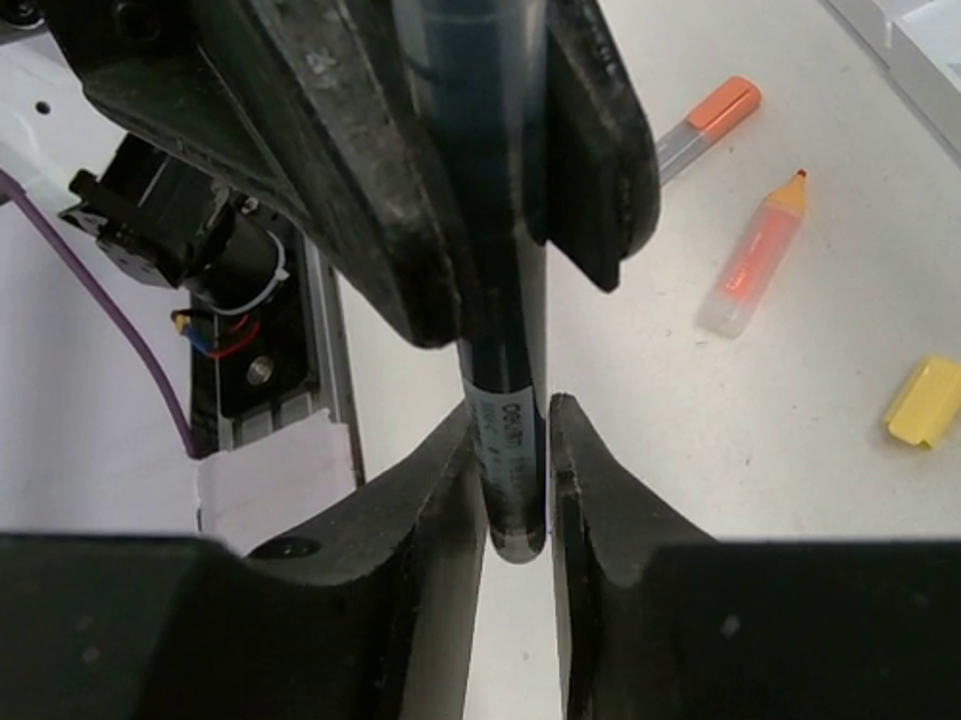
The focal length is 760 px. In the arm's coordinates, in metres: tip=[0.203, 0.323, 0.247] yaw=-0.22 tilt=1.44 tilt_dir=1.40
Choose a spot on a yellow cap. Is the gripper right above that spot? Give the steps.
Yellow cap: at (933, 394)
Spot straight below the gripper: (520, 411)
Error right in the image ~ 0.109 m
Error up in the image ~ 0.082 m
Image right, in the arm's axes = (cos(yaw), sin(yaw)) = (cos(-0.22), sin(-0.22)) = (0.976, -0.218)
Image up, in the arm's axes = (-sin(yaw), cos(yaw)) = (0.218, 0.976)
Move = error right * image right + error up * image up = 0.109 * (0.976, -0.218) + 0.082 * (0.218, 0.976) = (0.124, 0.056) m
New position = tip + move = (0.203, 0.323) + (0.124, 0.056) = (0.327, 0.379) m
Length of the move = sqrt(0.124**2 + 0.056**2) = 0.136 m
Lined up (within 0.02 m)? 0.136 >= 0.02, so no
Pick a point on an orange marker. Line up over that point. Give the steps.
Orange marker: at (733, 298)
Spot straight below the gripper: (520, 411)
Error right in the image ~ 0.029 m
Error up in the image ~ 0.149 m
Image right, in the arm's axes = (cos(yaw), sin(yaw)) = (cos(-0.22), sin(-0.22)) = (0.976, -0.218)
Image up, in the arm's axes = (-sin(yaw), cos(yaw)) = (0.218, 0.976)
Move = error right * image right + error up * image up = 0.029 * (0.976, -0.218) + 0.149 * (0.218, 0.976) = (0.061, 0.139) m
New position = tip + move = (0.203, 0.323) + (0.061, 0.139) = (0.264, 0.462) m
Length of the move = sqrt(0.061**2 + 0.139**2) = 0.152 m
Already lined up (within 0.02 m)? 0.152 >= 0.02, so no
